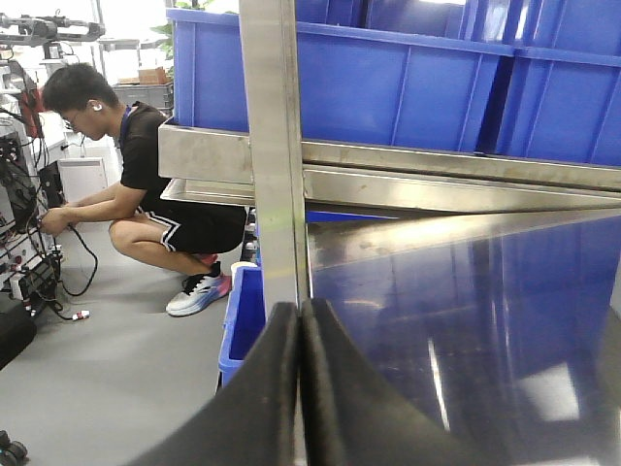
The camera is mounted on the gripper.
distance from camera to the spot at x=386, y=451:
6.1 centimetres.
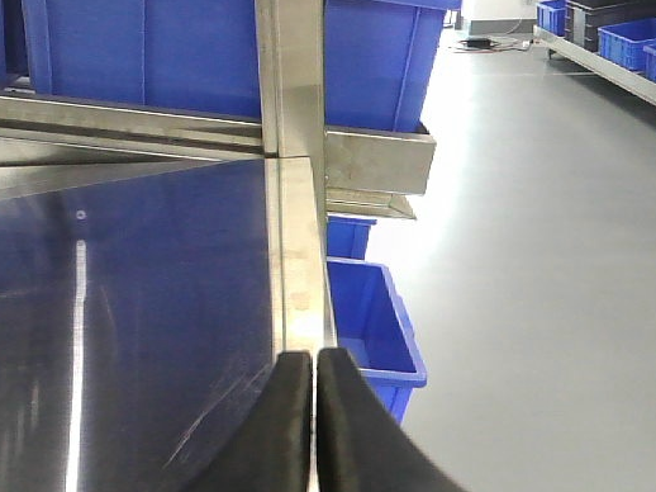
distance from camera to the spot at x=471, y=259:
201.9 centimetres.
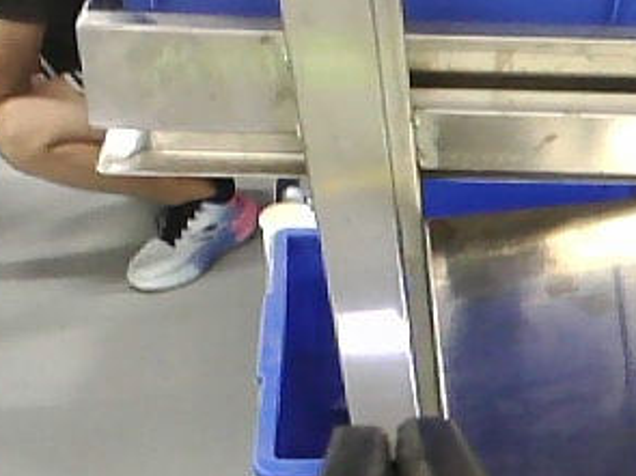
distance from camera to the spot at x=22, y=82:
174.9 centimetres.
